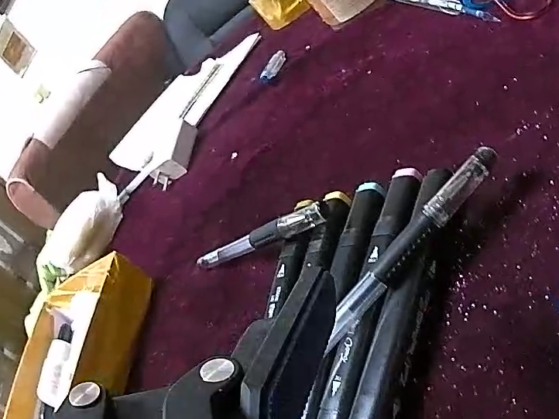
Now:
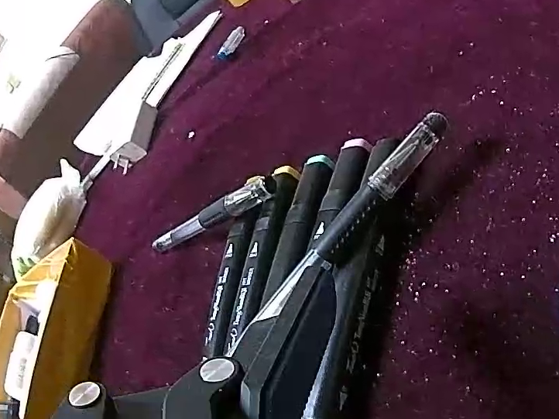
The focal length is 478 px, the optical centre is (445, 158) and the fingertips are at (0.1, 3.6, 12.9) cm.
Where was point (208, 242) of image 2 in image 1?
[255, 262]
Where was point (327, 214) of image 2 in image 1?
[381, 239]
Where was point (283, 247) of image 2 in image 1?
[337, 269]
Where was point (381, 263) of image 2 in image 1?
[432, 285]
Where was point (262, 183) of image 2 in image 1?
[317, 207]
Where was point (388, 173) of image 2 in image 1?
[442, 202]
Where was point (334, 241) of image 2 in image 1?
[390, 265]
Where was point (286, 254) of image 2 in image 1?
[340, 276]
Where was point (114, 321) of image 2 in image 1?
[153, 334]
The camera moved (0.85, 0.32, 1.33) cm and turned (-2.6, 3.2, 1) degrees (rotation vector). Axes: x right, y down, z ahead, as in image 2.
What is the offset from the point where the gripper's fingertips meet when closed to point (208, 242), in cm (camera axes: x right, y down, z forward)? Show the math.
Same point in image 1: (255, 262)
Lens distortion: too large to triangulate
Depth by eye ≈ 24.4 cm
Right of the camera ≈ -13.4 cm
Down from the camera ≈ 4.7 cm
From the fingertips = (right, down, depth) − fingertips = (-13.4, 4.7, 24.4) − (0.1, 3.6, 12.9) = (-13.5, 1.1, 11.5) cm
Would closing now pinch that exact spot? no
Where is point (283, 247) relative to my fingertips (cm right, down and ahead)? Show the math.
Same point in image 1: (337, 269)
Lens distortion: too large to triangulate
Depth by eye ≈ 17.5 cm
Right of the camera ≈ -6.2 cm
Down from the camera ≈ 3.4 cm
From the fingertips = (right, down, depth) − fingertips = (-6.2, 3.4, 17.5) − (0.1, 3.6, 12.9) = (-6.3, -0.2, 4.6) cm
Would closing now pinch that exact spot? no
